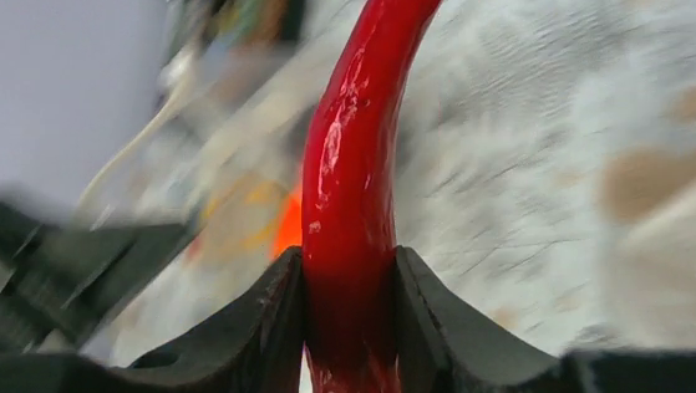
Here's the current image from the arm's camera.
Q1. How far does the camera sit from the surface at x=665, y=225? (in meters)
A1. 0.287

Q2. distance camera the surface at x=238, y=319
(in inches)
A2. 3.5

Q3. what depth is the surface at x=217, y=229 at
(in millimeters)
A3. 633

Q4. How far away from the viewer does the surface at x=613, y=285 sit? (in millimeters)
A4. 302

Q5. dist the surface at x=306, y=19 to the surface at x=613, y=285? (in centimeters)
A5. 41.8

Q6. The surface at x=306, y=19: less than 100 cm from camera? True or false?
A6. True

